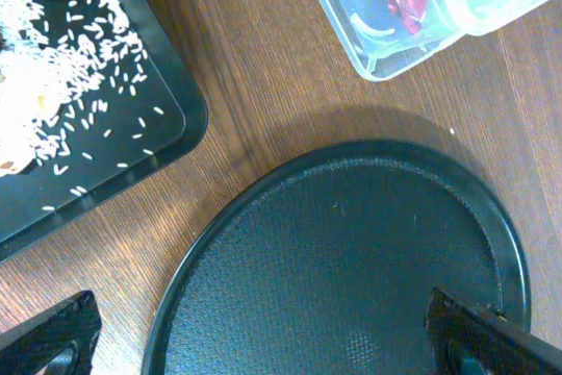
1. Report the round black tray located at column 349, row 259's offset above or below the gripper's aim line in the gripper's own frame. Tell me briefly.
It's 106 millimeters down in the gripper's frame.
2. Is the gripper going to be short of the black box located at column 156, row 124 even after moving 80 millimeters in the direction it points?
Yes.
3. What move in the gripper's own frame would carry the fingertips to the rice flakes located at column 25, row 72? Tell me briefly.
Approximately 142 millimeters left, 47 millimeters up and 137 millimeters forward.
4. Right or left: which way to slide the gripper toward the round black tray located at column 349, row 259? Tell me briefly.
Right!
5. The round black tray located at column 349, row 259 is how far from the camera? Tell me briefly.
The depth is 283 millimeters.
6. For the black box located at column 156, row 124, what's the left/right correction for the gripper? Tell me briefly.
That's 73 millimeters left.
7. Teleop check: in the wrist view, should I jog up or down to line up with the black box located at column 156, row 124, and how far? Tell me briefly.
Roughly 11 millimeters up.
